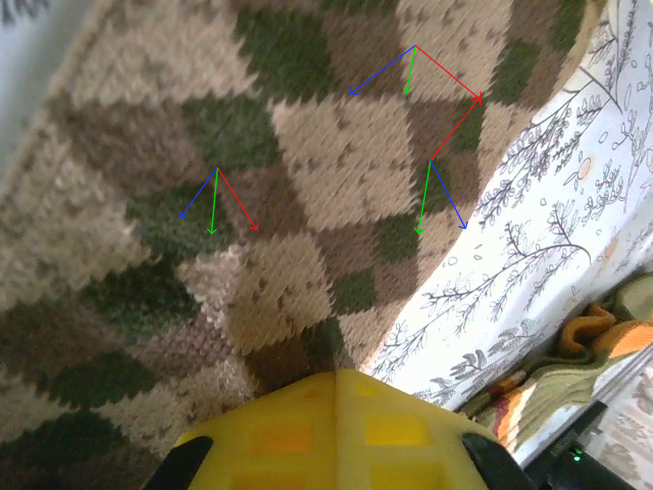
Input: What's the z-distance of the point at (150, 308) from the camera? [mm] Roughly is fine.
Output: Roughly 63 millimetres.
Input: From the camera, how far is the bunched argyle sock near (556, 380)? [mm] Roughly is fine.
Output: Roughly 205 millimetres.
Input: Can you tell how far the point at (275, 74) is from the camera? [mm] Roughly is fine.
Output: Roughly 60 millimetres.
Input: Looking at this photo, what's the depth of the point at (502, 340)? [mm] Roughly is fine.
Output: Roughly 175 millimetres.
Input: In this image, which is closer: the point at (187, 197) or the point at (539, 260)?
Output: The point at (187, 197).
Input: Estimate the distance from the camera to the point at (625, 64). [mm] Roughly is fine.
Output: Roughly 140 millimetres.
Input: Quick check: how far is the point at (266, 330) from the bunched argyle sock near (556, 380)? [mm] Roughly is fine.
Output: Roughly 189 millimetres.
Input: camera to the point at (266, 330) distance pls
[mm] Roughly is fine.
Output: Roughly 80 millimetres.
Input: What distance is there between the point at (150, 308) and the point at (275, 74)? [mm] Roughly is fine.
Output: Roughly 42 millimetres.
